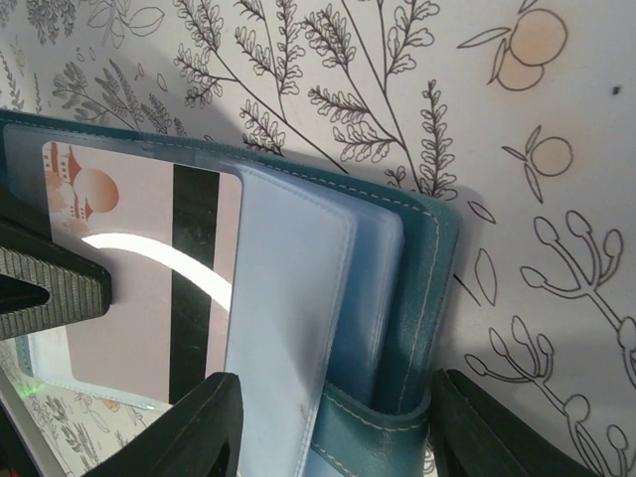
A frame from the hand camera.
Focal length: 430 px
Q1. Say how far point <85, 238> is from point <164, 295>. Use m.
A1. 0.029

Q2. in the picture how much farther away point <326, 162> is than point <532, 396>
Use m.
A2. 0.022

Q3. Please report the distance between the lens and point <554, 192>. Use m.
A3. 0.075

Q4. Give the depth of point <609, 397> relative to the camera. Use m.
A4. 0.074

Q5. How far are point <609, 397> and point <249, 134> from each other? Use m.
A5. 0.103

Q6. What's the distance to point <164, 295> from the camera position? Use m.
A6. 0.129

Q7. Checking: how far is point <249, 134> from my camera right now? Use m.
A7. 0.120

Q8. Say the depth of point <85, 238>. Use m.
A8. 0.128

